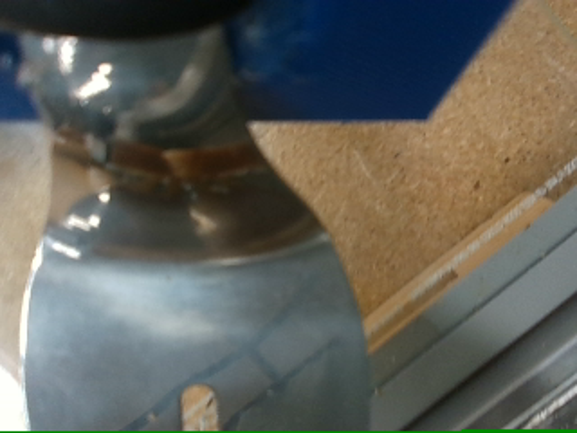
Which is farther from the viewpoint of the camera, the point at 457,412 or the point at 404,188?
the point at 404,188

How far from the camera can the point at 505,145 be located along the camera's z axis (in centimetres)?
22.0

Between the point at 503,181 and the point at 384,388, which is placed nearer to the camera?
the point at 384,388

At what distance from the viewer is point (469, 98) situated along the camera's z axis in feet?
0.706

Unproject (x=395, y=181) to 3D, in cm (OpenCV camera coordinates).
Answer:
(4.0, -1.3, 22.1)

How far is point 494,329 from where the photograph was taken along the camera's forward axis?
161 millimetres

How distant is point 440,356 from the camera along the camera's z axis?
16.4cm

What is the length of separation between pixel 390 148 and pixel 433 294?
0.074 m

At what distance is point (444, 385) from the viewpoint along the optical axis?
163mm

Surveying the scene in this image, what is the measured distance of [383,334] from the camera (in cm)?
16.8

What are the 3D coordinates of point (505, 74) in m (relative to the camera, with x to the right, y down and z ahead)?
(0.080, -0.054, 0.214)

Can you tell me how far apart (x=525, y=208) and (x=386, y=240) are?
0.241ft

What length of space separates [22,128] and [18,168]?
0.050ft

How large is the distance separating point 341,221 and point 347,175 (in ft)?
0.061

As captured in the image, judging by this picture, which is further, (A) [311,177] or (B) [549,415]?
(A) [311,177]

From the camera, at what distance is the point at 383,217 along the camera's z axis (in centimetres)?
22.4

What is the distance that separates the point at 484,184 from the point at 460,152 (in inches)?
0.66

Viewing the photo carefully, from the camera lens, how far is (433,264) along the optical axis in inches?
8.95

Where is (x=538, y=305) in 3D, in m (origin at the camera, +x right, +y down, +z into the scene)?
(0.069, 0.026, 0.160)

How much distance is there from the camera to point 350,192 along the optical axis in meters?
0.222

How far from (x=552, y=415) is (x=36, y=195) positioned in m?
0.194
